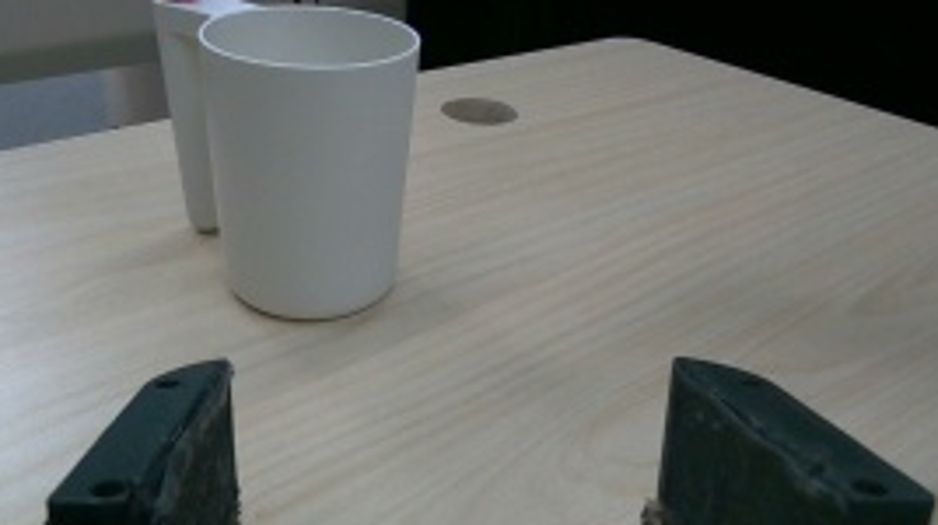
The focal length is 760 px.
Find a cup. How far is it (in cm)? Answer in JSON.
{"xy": [299, 89], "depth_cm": 22.9}
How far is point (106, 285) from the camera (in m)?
0.304
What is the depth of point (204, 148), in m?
0.314
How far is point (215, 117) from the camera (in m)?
0.252
